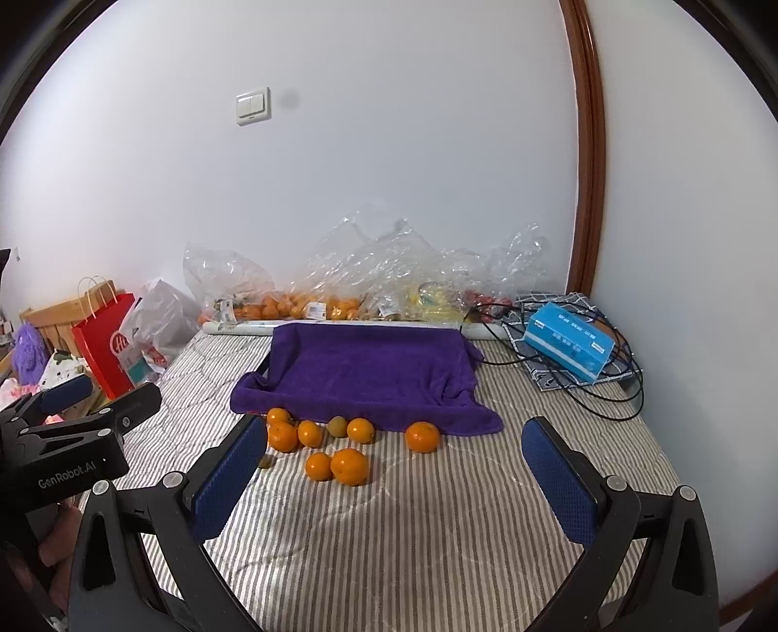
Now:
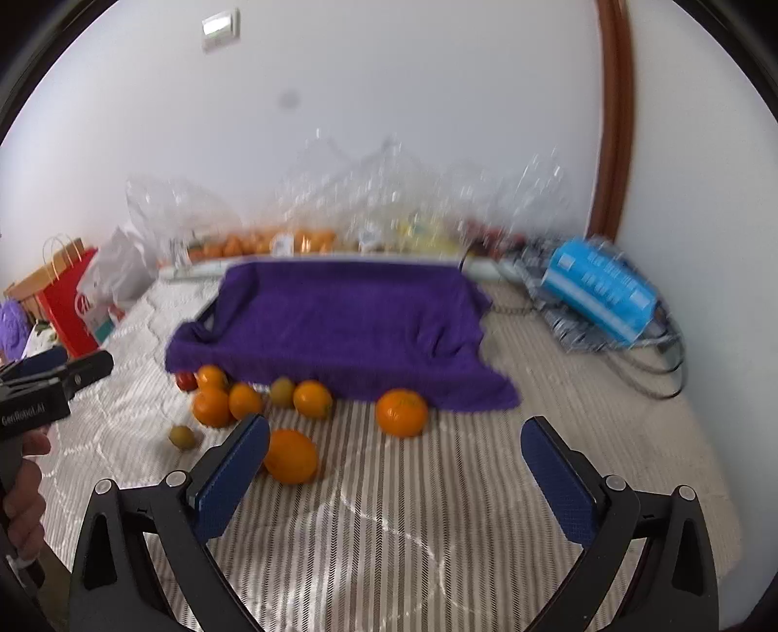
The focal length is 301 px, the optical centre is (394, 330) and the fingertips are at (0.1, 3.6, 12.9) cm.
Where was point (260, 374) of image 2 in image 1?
[318, 413]
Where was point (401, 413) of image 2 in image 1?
[423, 436]
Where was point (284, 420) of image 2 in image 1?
[340, 444]
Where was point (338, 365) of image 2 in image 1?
[374, 406]
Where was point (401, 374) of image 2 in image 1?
[420, 411]
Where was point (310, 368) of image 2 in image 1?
[357, 408]
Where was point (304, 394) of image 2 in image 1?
[355, 426]
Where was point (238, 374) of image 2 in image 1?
[300, 413]
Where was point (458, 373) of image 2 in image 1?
[460, 408]
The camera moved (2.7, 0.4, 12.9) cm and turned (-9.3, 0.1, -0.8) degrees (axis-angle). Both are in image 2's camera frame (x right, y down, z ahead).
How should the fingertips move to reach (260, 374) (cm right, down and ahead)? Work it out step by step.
In image 1: (318, 413)
Lens distortion: too large to triangulate
Depth by eye ≈ 27.7 cm
Right of the camera ≈ -13.4 cm
Down from the camera ≈ 4.4 cm
From the fingertips = (right, down, depth) − fingertips = (-13.4, 4.4, 27.7) − (0.1, 3.6, 12.9) = (-13.5, 0.8, 14.8) cm
Would closing now pinch that exact spot? no
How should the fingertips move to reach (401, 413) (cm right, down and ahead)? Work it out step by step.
In image 1: (423, 436)
Lens distortion: too large to triangulate
Depth by eye ≈ 23.2 cm
Right of the camera ≈ 0.6 cm
Down from the camera ≈ 6.6 cm
From the fingertips = (right, down, depth) − fingertips = (0.6, 6.6, 23.2) − (0.1, 3.6, 12.9) = (0.5, 3.0, 10.3) cm
Would closing now pinch that exact spot? no
